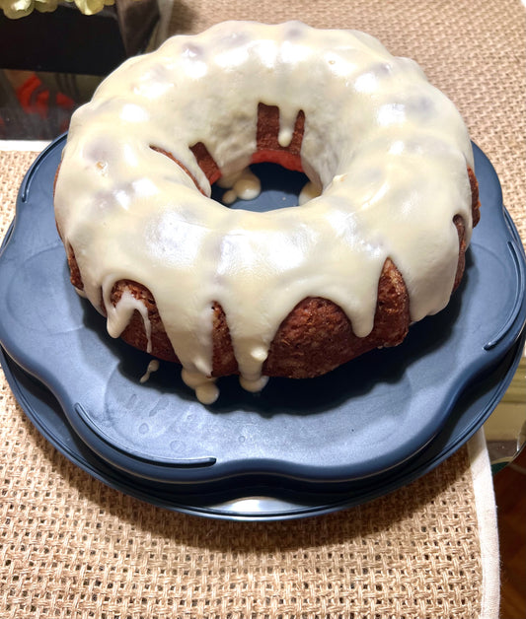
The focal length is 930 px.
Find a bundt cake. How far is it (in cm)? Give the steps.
Location: (282, 252)
Opposite edges: (57, 217), (475, 184)
Size in the image = sqrt((475 - 57)^2 + (217 - 184)^2) = 419 px
Real size ≈ 24.5 cm
Depth = focal length * real size / size in the image = 930 * 24.5 / 419 = 54.4 cm
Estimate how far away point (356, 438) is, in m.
0.54
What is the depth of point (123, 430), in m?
0.55
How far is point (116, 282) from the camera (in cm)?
53.6
